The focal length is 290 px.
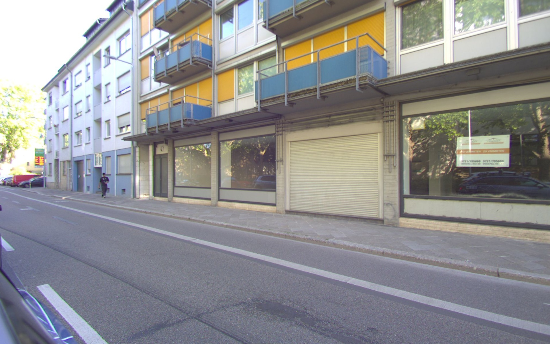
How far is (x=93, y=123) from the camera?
24746 mm

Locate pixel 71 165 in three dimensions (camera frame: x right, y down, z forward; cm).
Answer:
(-2005, -55, 2880)

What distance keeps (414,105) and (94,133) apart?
84.4 ft

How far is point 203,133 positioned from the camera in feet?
45.1

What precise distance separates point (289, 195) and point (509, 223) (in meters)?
6.18

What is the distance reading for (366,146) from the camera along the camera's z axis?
27.8 feet

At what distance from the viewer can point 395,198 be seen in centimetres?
781

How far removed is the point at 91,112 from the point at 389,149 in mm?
25881

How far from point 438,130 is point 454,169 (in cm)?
318

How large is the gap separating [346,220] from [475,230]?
128 inches

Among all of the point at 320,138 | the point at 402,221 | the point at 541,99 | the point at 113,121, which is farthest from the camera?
the point at 113,121

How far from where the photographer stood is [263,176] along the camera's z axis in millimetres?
21274

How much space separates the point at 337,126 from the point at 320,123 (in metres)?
0.62

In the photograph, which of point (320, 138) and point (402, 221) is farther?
point (320, 138)

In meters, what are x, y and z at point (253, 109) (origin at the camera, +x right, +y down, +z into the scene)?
(-0.61, -2.14, 10.17)

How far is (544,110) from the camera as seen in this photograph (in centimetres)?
707

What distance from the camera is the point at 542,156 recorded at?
16.1 meters

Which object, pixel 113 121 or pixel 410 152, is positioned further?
pixel 113 121

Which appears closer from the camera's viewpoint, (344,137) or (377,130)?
(377,130)

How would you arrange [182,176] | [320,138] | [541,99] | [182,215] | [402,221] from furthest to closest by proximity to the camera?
[182,176]
[182,215]
[320,138]
[402,221]
[541,99]

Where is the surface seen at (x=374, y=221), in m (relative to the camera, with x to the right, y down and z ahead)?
(2.99, 1.42, 8.24)

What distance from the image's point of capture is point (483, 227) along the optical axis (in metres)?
6.60

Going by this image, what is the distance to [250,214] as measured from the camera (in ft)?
35.5
